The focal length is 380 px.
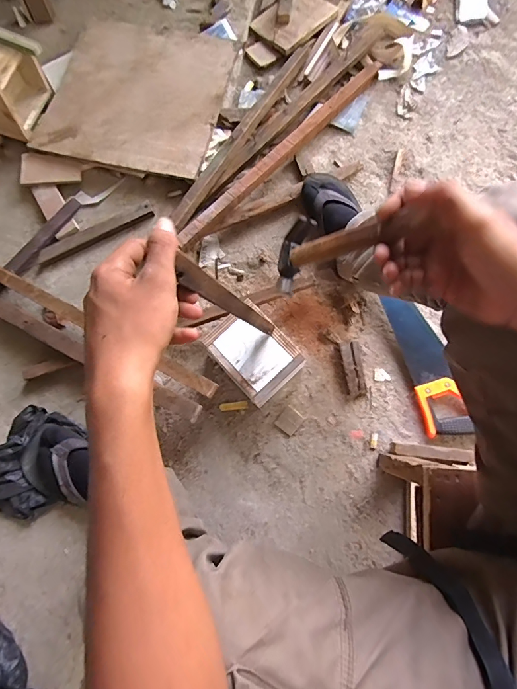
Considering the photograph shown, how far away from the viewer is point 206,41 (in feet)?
2.878

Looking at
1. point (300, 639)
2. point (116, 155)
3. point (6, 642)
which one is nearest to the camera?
point (300, 639)

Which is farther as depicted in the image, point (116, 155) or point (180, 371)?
point (116, 155)

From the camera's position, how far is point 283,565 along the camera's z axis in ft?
1.190

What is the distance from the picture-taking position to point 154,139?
0.832 m

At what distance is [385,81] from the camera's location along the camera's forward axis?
36.04 inches

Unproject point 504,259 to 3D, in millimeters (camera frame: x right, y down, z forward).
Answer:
(165, -57, 257)

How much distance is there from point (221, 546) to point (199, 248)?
0.639 meters

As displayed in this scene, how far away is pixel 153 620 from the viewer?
0.679ft

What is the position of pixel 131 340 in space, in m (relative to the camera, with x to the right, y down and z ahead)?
(-0.080, -0.002, 0.242)

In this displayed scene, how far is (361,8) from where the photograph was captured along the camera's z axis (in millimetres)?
936

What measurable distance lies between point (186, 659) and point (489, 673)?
0.300 m

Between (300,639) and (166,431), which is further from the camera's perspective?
(166,431)

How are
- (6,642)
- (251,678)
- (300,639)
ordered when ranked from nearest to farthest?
(251,678)
(300,639)
(6,642)

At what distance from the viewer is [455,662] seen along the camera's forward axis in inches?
13.22

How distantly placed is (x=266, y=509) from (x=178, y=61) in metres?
0.990

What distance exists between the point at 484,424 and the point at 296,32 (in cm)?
98.7

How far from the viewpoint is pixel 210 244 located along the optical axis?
2.774 ft

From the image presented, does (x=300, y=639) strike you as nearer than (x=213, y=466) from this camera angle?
Yes

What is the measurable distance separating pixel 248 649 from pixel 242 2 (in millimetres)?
1257

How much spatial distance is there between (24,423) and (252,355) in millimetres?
436

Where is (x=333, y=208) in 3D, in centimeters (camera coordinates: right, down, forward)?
(15.1, -27.4, 77.2)

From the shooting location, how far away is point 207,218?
77.4cm
